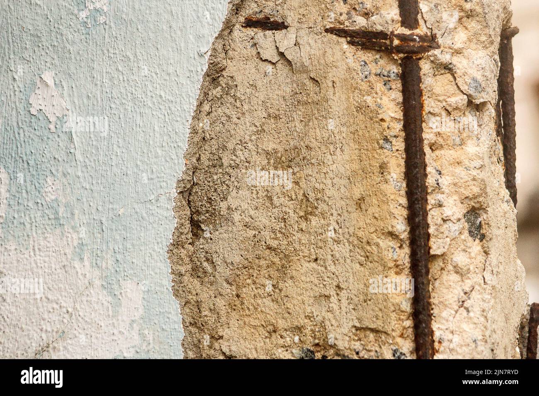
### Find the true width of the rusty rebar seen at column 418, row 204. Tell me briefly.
It's about 0.014 m across.

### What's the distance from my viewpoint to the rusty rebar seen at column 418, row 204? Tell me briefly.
It's about 0.454 m away.

